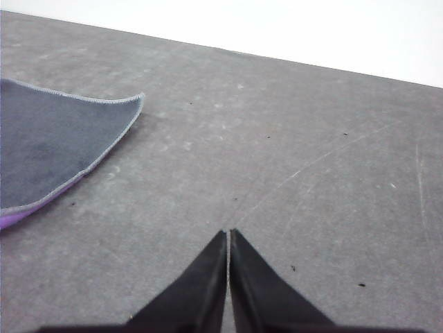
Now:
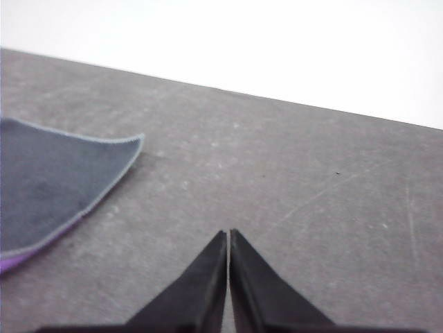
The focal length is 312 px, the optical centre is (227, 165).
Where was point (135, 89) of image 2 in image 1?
[134, 50]
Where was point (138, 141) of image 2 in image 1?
[138, 101]
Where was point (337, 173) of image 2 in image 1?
[345, 134]
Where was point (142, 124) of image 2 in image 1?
[142, 85]
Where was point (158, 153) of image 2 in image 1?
[159, 114]
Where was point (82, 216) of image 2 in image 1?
[83, 176]
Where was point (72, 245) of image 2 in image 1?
[73, 203]
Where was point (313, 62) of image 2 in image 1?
[321, 19]
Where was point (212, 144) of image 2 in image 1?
[216, 105]
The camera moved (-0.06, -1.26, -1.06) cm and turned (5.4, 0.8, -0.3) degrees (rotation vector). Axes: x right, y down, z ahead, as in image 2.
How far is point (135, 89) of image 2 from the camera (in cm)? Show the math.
In image 1: (134, 50)
Lens distortion: small
Corrected for the turn = (134, 50) rotated by (-5.4, -0.8, 0.3) degrees = (133, 81)
Parallax in y = 81 − 89 = -8 px, too small to triangulate
Estimated depth ≈ 65.8 cm
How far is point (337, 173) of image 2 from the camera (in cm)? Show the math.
In image 1: (345, 134)
Lens distortion: small
Corrected for the turn = (345, 134) rotated by (-5.4, -0.8, 0.3) degrees = (340, 164)
Parallax in y = 164 − 173 = -9 px, too small to triangulate
Estimated depth ≈ 45.1 cm
